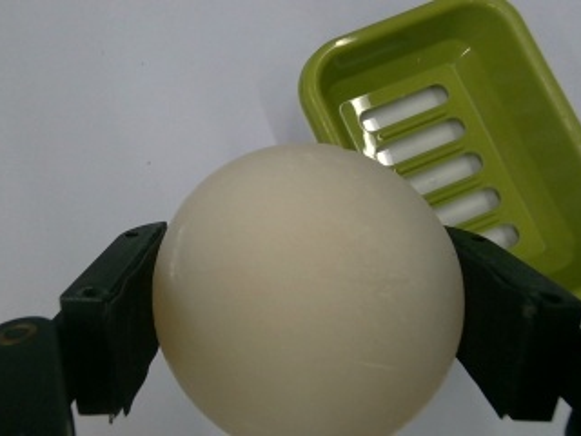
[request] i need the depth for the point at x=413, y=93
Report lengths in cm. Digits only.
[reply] 18.2
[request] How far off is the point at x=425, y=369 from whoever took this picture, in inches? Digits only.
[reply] 2.9
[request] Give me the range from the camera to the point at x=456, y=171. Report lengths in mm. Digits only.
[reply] 180
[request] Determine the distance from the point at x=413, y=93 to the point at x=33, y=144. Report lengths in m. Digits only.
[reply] 0.181
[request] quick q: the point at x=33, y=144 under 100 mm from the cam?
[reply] No.
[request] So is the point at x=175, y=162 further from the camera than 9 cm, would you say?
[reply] Yes.
